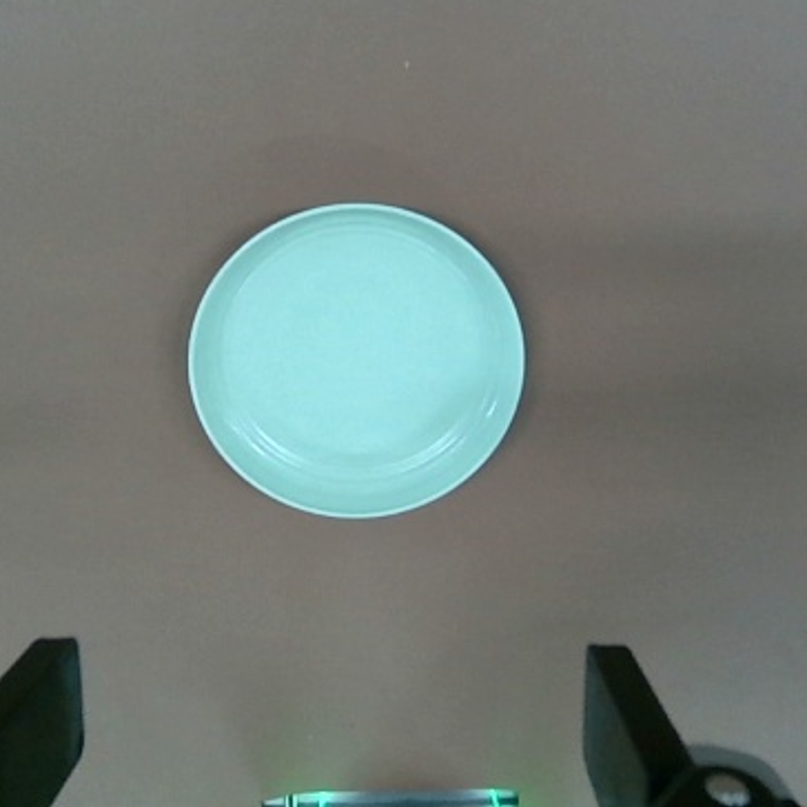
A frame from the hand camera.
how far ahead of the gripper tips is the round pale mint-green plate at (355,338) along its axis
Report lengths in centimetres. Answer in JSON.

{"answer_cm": 36.5}

